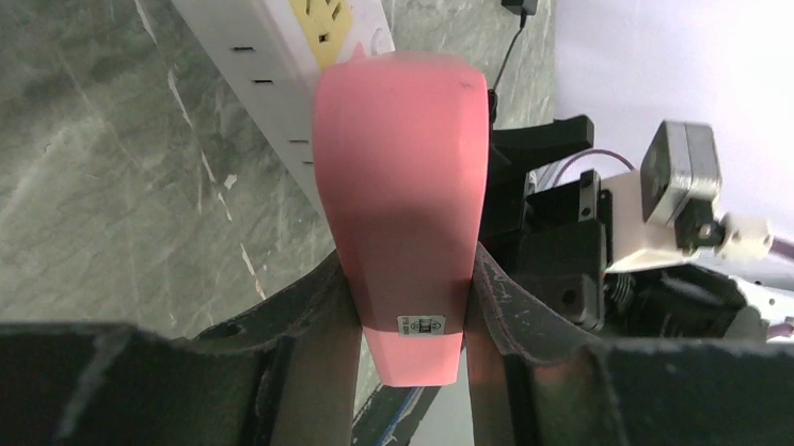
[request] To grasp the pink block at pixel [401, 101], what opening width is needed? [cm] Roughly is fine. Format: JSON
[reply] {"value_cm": 3}
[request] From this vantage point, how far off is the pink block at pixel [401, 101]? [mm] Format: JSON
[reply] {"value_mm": 84}
